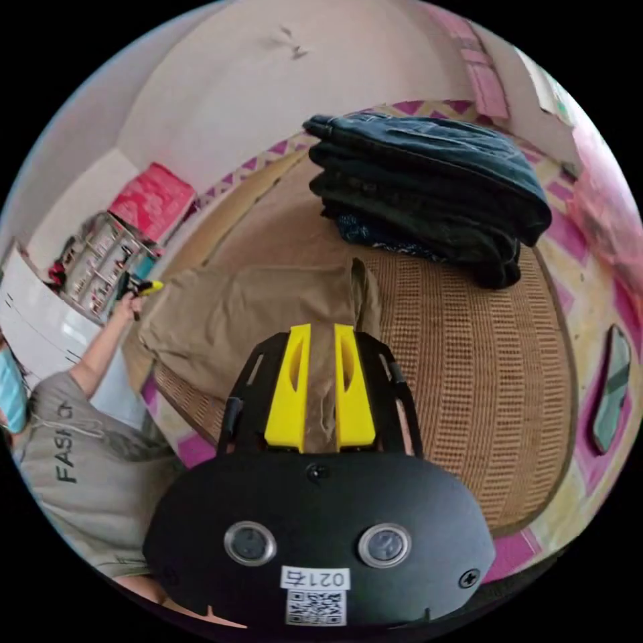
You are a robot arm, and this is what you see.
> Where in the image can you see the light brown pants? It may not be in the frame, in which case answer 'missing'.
(254, 315)
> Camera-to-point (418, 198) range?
approximately 227 mm
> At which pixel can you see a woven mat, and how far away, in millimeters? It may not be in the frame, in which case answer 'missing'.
(482, 375), 192 mm
